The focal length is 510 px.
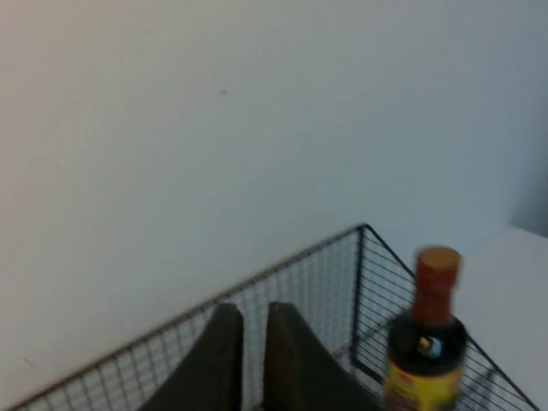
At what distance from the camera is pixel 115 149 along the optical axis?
371 mm

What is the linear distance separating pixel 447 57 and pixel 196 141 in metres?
0.362

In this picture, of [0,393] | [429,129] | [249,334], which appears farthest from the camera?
[429,129]

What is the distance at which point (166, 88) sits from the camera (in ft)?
1.273

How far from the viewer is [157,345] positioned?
467 mm

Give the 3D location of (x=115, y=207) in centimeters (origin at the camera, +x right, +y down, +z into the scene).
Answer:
(-12.1, 0.2, 38.7)

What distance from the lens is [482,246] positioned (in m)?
0.903

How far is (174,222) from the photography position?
437 mm

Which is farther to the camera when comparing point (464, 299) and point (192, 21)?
point (464, 299)

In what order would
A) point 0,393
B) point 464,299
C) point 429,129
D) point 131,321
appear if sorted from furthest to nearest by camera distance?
point 464,299 → point 429,129 → point 131,321 → point 0,393

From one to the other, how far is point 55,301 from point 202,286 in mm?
149

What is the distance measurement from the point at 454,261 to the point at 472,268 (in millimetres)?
500

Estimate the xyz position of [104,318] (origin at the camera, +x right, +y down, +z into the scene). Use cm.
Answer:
(-13.9, 9.2, 41.4)

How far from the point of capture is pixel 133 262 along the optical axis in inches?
16.46

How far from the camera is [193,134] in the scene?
422 mm

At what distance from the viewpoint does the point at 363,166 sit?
0.599 metres

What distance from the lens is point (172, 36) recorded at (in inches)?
14.86

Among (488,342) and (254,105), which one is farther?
(488,342)

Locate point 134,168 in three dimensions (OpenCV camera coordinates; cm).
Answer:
(-10.7, -2.9, 38.9)

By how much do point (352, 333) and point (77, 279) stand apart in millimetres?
438

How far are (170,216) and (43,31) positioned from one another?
17.6 cm

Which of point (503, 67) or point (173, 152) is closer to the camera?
point (173, 152)

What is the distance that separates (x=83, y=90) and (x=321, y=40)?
0.243 metres
